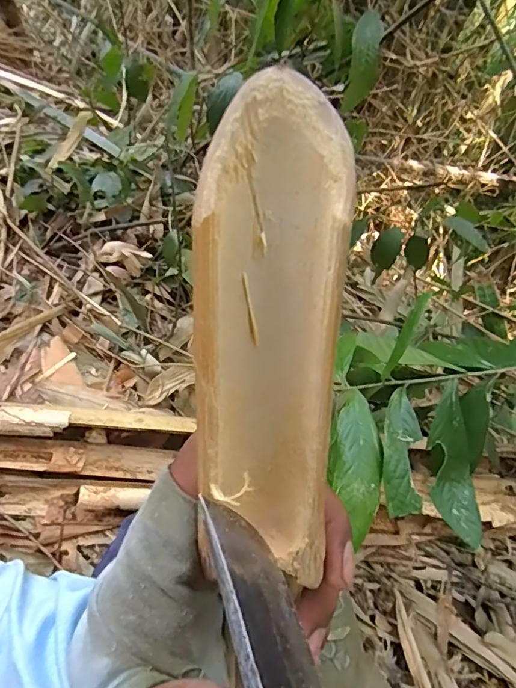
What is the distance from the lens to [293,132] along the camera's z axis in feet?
0.388

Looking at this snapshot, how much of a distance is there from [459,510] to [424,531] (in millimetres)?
204

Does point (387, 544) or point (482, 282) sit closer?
point (387, 544)

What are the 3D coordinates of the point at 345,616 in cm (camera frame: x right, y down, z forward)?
(9.7, 30.3, 51.8)

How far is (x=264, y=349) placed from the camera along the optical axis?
14.3cm

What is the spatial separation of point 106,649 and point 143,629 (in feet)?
0.041

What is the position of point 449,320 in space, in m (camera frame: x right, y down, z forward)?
(0.581, -0.072, 1.411)

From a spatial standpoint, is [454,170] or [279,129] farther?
[454,170]

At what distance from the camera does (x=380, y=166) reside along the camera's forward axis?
1.925 metres

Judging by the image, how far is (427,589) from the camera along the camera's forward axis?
2.213 ft

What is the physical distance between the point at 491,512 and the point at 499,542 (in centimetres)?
6.7

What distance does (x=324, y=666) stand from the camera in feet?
1.618

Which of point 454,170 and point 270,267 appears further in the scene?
point 454,170

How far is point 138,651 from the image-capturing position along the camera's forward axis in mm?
148

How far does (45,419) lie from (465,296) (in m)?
1.210

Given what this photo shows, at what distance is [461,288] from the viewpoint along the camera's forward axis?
1379 mm

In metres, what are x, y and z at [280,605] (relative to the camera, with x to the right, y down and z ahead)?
(0.007, 0.078, 0.138)

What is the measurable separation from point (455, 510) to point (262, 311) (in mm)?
488

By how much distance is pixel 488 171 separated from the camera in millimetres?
2189

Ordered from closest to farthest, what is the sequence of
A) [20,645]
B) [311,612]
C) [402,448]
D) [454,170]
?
[311,612], [20,645], [402,448], [454,170]

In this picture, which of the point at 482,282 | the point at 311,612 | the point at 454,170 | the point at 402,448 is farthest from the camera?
the point at 454,170

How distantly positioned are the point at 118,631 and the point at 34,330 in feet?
2.175

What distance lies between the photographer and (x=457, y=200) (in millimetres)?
2062
